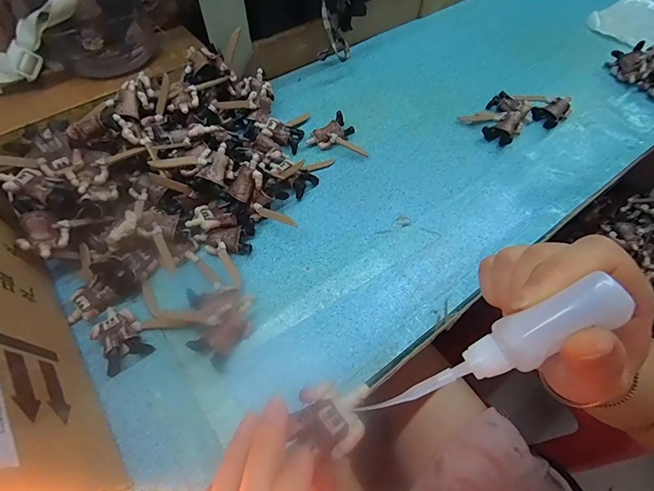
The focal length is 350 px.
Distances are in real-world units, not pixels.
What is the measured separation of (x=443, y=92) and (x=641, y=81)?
30.8 centimetres

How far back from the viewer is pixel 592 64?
23.58 inches

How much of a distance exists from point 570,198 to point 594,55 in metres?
0.372

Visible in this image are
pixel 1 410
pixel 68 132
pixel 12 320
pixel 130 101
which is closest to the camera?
pixel 1 410

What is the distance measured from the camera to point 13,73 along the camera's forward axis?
0.393 metres

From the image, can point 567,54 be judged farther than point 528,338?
Yes

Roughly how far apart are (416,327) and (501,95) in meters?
0.374

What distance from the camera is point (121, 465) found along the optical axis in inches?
10.52

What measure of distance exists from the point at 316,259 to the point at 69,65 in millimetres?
383

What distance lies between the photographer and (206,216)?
35.7cm

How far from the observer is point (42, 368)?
0.792 ft

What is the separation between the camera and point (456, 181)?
429mm

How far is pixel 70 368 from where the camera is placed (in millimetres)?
278

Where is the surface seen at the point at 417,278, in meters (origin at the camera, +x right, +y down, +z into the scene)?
(0.093, 0.034, 0.360)

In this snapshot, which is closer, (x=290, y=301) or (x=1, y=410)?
(x=1, y=410)

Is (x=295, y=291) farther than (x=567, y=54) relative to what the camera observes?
No

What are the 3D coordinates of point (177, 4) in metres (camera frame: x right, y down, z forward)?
(-0.221, -0.355, 0.517)

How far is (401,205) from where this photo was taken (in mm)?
410

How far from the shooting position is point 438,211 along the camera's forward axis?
40.7cm

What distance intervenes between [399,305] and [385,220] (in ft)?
0.337

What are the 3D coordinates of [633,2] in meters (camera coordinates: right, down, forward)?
(0.592, -0.469, 0.676)

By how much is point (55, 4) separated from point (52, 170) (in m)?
0.171

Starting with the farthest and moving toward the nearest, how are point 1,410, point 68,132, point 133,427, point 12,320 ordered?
point 68,132
point 133,427
point 12,320
point 1,410
